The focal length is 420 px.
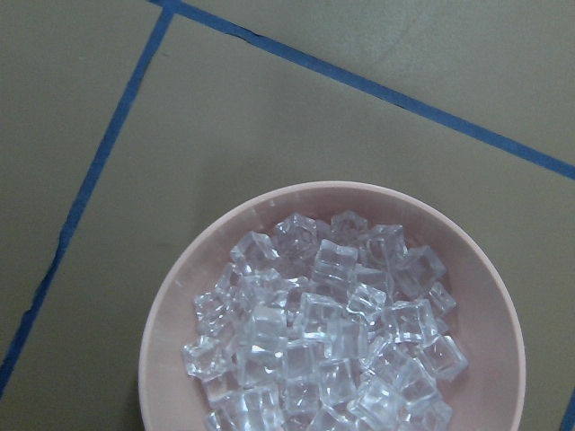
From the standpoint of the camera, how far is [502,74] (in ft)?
1.058

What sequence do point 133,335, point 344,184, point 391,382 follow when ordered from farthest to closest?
point 133,335 → point 391,382 → point 344,184

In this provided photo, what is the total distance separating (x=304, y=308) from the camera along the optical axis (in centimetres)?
26.1

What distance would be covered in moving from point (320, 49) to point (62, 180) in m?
0.219

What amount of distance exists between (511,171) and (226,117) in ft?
0.732

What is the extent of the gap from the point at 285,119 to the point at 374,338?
0.170m

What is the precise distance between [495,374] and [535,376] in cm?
11.2

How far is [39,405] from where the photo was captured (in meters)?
0.307

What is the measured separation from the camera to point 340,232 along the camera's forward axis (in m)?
0.266

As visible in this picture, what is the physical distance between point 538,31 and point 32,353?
1.505 ft

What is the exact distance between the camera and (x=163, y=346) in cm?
23.0

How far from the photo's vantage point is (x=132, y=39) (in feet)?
1.038

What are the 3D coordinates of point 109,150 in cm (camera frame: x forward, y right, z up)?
(31.4, -13.6, 4.8)

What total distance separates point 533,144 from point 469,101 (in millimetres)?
60

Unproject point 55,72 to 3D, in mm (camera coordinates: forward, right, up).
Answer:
(314, -177, 108)

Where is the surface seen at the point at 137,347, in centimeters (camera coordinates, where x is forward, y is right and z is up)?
(31.0, -11.3, -10.0)

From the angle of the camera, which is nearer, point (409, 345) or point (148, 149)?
point (409, 345)

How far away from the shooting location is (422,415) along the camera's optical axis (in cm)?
25.7

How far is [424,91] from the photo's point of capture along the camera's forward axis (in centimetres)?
32.1

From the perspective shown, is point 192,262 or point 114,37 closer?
point 192,262

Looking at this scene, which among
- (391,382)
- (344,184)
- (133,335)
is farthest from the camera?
(133,335)

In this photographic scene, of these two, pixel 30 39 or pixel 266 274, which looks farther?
pixel 30 39

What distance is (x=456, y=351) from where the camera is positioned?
10.27 inches
